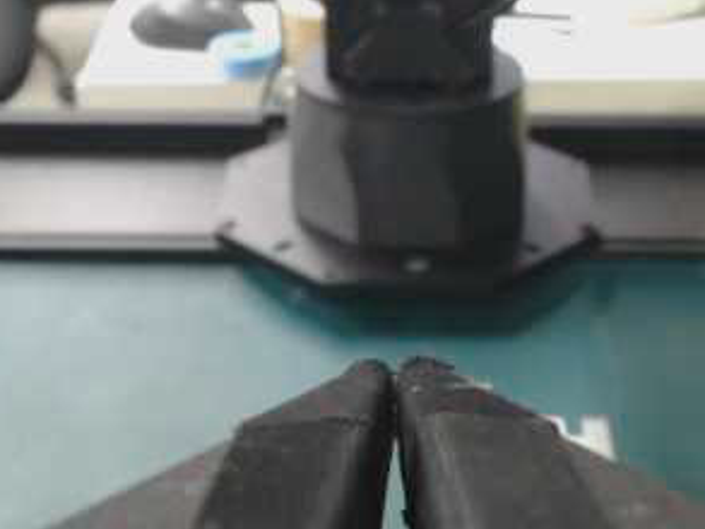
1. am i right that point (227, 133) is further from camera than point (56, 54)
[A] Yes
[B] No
B
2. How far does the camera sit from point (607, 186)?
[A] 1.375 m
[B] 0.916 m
B
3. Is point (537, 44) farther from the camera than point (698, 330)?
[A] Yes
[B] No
A
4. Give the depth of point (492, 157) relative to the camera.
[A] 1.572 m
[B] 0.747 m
B
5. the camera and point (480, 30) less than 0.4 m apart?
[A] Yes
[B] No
B
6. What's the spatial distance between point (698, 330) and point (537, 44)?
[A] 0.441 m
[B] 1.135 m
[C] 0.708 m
A
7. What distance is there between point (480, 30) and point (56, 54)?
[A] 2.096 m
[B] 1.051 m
A
